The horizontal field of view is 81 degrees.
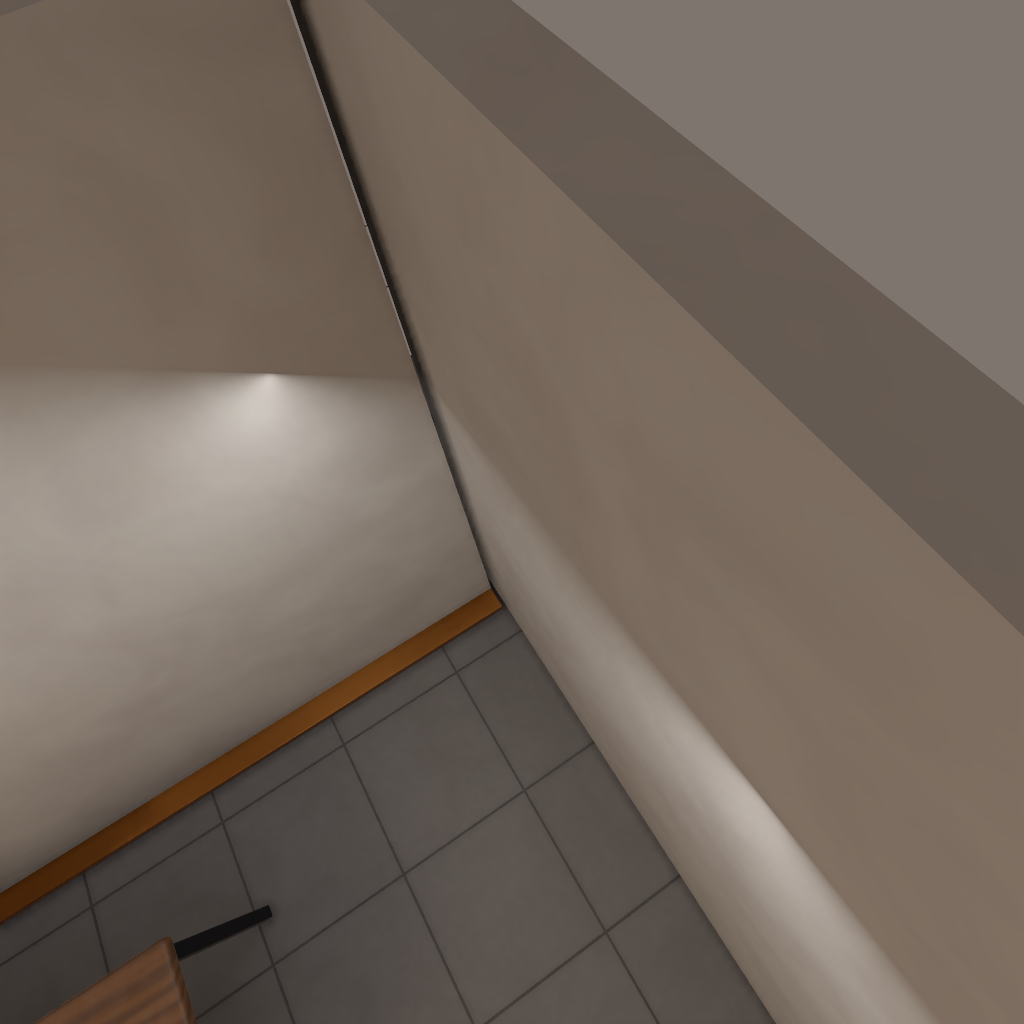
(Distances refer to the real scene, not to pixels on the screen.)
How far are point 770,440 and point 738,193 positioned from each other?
19.2cm

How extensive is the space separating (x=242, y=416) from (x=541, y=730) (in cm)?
200.8

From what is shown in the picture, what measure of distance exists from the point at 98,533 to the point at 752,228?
135.7 centimetres

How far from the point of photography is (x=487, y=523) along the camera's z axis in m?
1.89

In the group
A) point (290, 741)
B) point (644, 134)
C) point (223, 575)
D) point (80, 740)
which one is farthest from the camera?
point (290, 741)

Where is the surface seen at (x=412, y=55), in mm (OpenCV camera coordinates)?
(-93, -425, 553)

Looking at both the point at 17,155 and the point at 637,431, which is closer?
the point at 637,431

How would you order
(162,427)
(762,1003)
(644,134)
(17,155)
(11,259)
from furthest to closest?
1. (762,1003)
2. (162,427)
3. (11,259)
4. (17,155)
5. (644,134)

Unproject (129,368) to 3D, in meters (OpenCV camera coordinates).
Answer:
(-0.646, -0.242, 1.004)

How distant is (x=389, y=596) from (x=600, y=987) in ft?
5.60

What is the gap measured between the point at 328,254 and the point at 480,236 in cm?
51.5

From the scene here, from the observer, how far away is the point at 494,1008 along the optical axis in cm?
228.2

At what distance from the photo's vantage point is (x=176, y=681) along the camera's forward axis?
1.93 m

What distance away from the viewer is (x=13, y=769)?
71.07 inches

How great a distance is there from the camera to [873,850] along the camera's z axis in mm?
587

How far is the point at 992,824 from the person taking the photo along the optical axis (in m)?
0.39

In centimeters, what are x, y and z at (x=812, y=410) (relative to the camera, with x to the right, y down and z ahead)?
(17.8, -6.0, 35.3)

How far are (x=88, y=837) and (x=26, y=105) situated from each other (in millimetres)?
2967

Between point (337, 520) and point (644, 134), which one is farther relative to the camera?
point (337, 520)

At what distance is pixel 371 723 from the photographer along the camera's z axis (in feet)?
9.04

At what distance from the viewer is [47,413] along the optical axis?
986 millimetres

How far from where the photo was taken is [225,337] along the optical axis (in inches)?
41.63

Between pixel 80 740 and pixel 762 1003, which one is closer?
pixel 80 740
